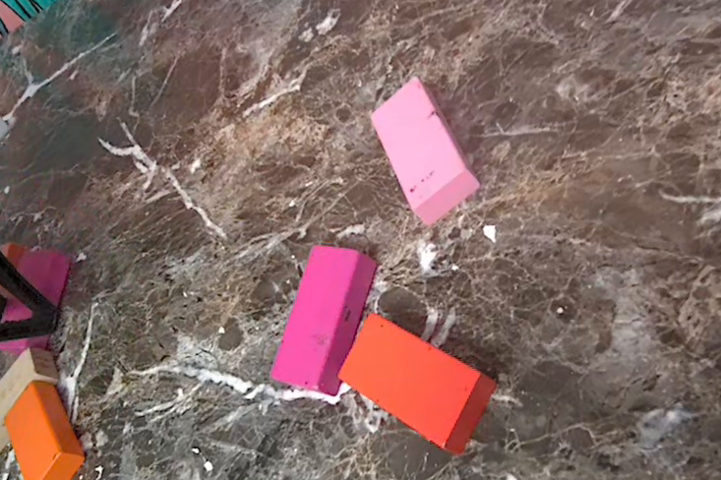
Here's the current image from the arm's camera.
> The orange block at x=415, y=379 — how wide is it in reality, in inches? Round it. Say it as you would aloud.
one inch
